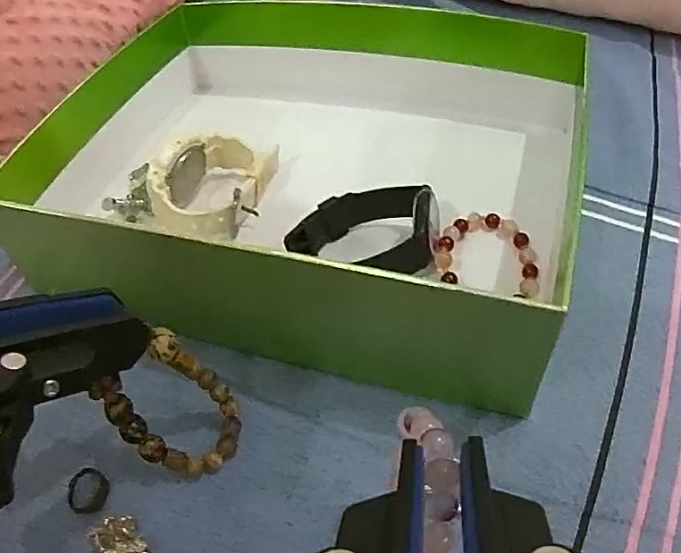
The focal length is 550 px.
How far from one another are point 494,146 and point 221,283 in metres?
0.19

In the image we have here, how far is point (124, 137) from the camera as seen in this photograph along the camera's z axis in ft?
1.10

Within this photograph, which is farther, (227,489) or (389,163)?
(389,163)

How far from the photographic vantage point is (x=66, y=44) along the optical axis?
38.1 cm

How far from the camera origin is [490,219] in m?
0.27

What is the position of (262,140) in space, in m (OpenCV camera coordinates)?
(-0.052, -0.087, 0.344)

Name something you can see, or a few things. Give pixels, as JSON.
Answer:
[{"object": "ring", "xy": [86, 490]}]

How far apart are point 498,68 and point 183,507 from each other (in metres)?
0.29

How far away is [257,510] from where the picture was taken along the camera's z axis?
196mm

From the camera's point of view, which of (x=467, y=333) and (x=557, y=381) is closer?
(x=467, y=333)

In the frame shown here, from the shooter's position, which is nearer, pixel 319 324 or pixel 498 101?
pixel 319 324

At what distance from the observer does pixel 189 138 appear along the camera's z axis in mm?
286

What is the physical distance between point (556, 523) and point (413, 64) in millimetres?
271

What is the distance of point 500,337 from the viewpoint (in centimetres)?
17.1

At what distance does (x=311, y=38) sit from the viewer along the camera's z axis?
33.5cm

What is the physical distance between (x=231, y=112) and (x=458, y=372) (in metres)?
0.26

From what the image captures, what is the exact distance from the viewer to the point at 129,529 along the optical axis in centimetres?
18.7

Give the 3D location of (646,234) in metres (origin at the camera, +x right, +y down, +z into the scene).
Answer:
(0.163, -0.025, 0.263)
